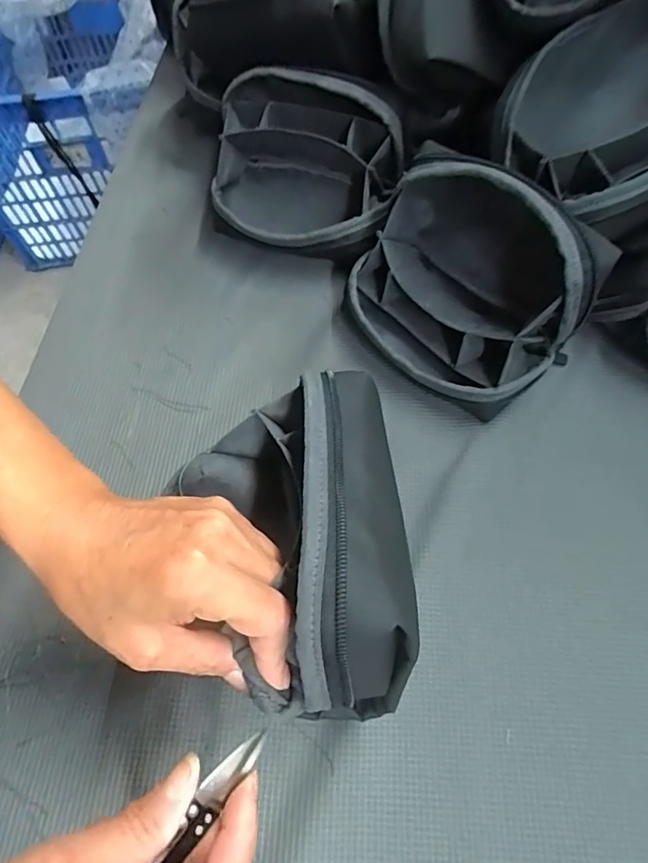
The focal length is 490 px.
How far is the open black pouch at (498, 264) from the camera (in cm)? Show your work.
Endpoints: (528, 182), (414, 382)
True span ≈ 16.5 cm
Span in the image = √((528 − 414)² + (382 − 182)²) = 230 px
Depth = focal length × true span / span in the image = 490 × 16.5 / 230 = 35.2 cm
